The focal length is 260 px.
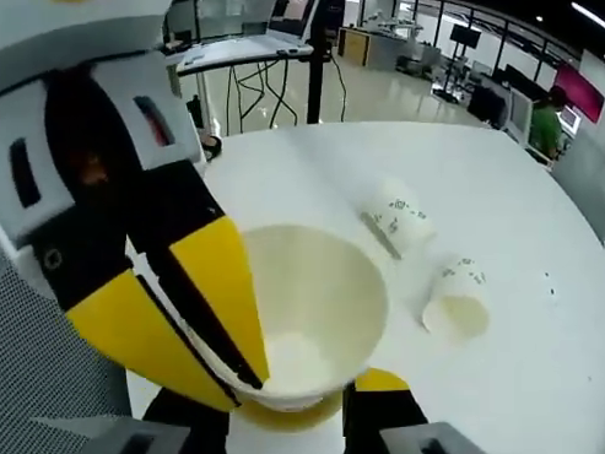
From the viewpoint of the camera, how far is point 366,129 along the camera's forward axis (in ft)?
1.717

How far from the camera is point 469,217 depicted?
1.197 feet

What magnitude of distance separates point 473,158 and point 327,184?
41.8 centimetres

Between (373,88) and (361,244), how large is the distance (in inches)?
137.46

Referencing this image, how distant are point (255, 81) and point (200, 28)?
346.1 centimetres

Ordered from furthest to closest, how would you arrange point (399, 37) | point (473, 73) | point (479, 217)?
1. point (399, 37)
2. point (473, 73)
3. point (479, 217)

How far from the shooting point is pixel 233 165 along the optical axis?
39.7 centimetres

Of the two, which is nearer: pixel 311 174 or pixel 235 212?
pixel 235 212

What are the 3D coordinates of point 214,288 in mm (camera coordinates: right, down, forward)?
(-23, 16, 64)

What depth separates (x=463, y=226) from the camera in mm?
349

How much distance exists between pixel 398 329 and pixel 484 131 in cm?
81.1

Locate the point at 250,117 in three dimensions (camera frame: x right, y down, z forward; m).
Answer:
(-0.452, -1.001, 2.156)

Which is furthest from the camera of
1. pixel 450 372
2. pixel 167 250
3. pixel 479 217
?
pixel 479 217

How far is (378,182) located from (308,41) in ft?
1.429

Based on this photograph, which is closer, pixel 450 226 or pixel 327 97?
pixel 450 226

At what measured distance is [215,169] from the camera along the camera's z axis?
1.269 feet

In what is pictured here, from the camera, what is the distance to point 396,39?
3.440 metres

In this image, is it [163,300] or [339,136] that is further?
[339,136]

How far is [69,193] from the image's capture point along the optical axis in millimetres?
47

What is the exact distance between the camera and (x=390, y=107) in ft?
8.693

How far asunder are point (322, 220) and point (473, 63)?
5060 mm

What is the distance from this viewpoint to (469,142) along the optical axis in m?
0.576

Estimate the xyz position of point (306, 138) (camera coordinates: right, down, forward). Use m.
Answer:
(0.008, -0.169, 0.469)
